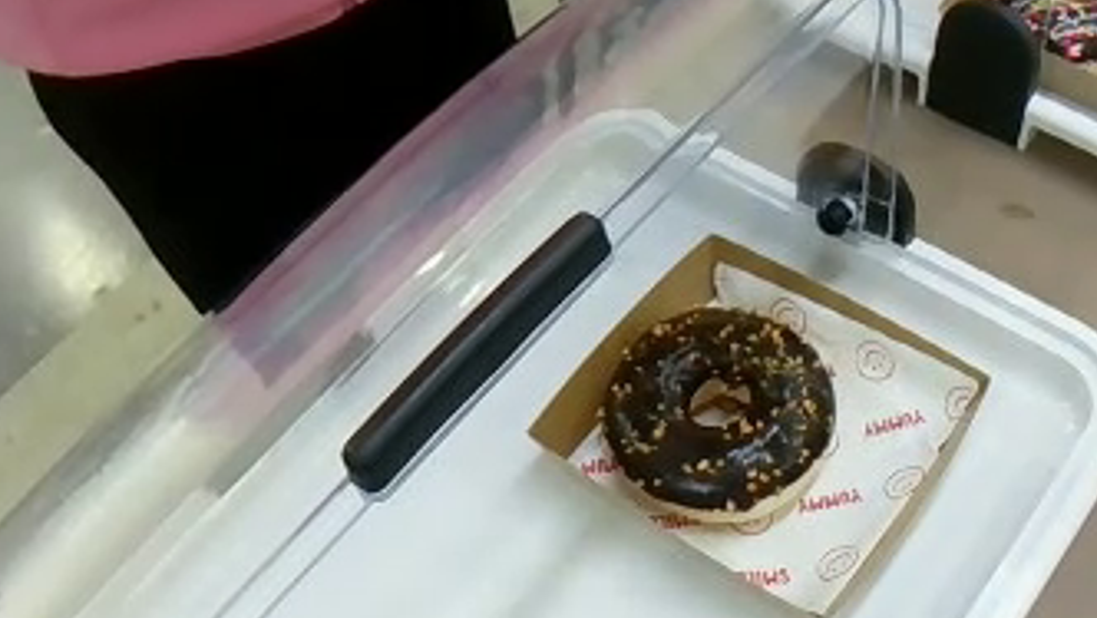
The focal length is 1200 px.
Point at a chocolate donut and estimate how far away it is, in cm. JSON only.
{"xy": [725, 365], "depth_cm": 48.9}
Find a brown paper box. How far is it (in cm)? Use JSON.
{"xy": [563, 421], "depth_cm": 48.3}
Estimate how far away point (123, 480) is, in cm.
30.9
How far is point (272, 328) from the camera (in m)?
0.329
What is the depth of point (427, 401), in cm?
28.9
